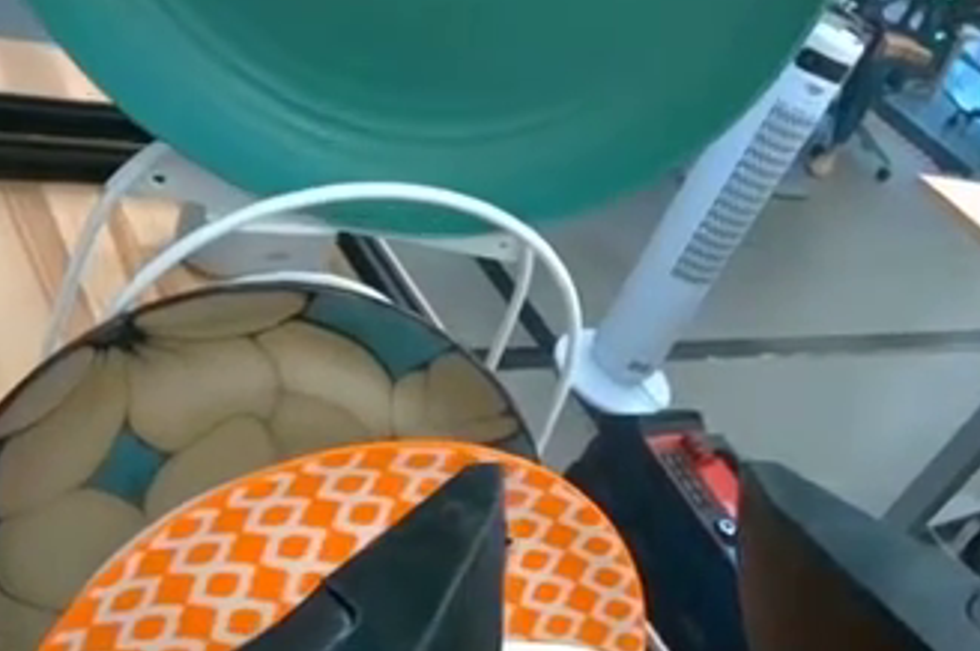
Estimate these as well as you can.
Q1. After going 500mm forward, am I still short of the speckled plate at (243, 377)?
A1. No.

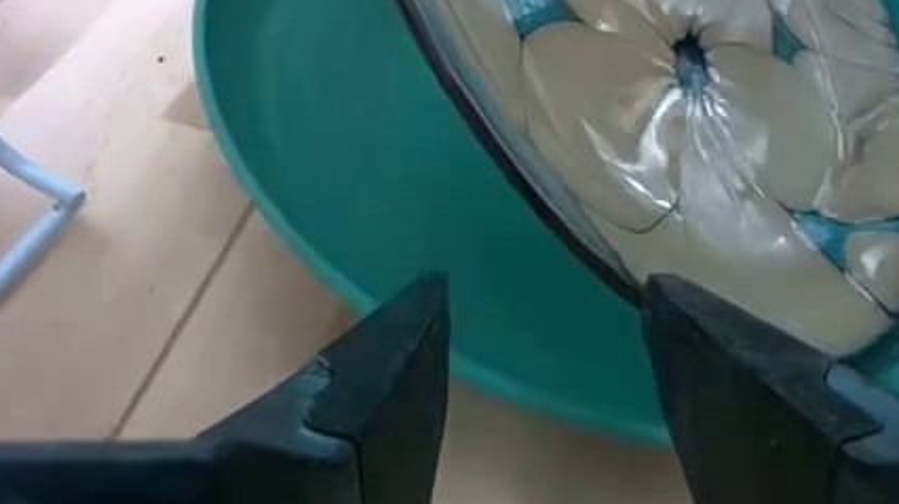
Q2. After going 60mm forward, am I still short of the teal plate at (383, 192)?
A2. Yes.

